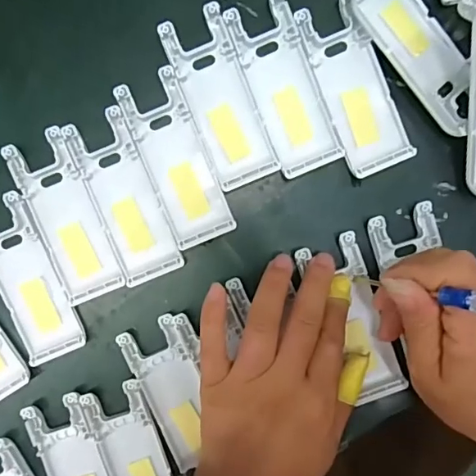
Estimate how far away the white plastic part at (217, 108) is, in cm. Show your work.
Edge pixels: (169, 21), (237, 188)
Physical span: about 11.2 cm
Span in pixels = sqrt((237 - 169)^2 + (188 - 21)^2) = 180 px
Focal length: about 480 px
Distance = focal length * physical span / span in pixels = 480 * 11.2 / 180 = 29.9 cm
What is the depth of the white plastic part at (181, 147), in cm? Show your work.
Edge pixels: (125, 85), (193, 247)
Physical span: about 10.9 cm
Span in pixels = sqrt((193 - 125)^2 + (247 - 85)^2) = 176 px
Distance = focal length * physical span / span in pixels = 480 * 10.9 / 176 = 29.7 cm
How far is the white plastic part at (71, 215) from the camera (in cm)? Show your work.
Edge pixels: (12, 145), (83, 303)
Physical span: about 10.9 cm
Span in pixels = sqrt((83 - 12)^2 + (303 - 145)^2) = 173 px
Distance = focal length * physical span / span in pixels = 480 * 10.9 / 173 = 30.2 cm
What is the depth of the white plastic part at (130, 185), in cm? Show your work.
Edge pixels: (70, 124), (140, 284)
Physical span: about 11.0 cm
Span in pixels = sqrt((140 - 70)^2 + (284 - 124)^2) = 175 px
Distance = focal length * physical span / span in pixels = 480 * 11.0 / 175 = 30.2 cm
